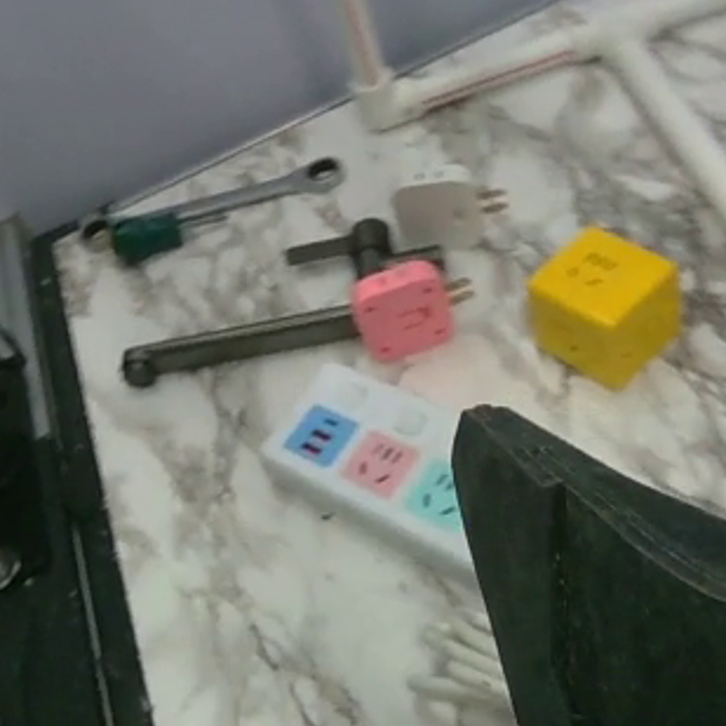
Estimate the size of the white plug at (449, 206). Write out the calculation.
Real span ≈ 7.4 cm
Endpoints: (393, 206), (503, 206)
Span in pixels = 503 − 393 = 110 px
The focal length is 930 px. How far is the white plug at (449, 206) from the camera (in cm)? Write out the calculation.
Distance = focal length × real span ÷ span in pixels = 930 × 7.4 ÷ 110 = 62.6 cm
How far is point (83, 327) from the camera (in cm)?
72.8
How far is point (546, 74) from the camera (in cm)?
73.9
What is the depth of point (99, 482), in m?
0.616
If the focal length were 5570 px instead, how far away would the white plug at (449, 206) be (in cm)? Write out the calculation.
Distance = focal length × real span ÷ span in pixels = 5570 × 7.4 ÷ 110 = 374.7 cm
